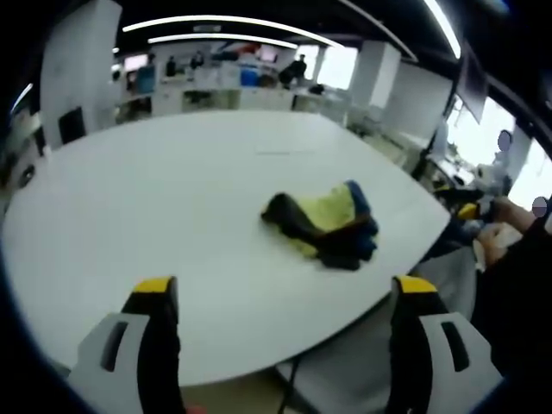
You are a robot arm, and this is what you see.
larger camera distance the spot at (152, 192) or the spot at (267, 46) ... the spot at (267, 46)
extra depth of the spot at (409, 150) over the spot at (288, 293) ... 1.68 metres
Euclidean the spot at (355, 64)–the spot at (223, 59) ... 4.08 metres
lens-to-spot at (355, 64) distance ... 3.79 metres
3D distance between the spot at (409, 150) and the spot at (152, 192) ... 2.67 metres
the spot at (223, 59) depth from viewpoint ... 4.38 metres
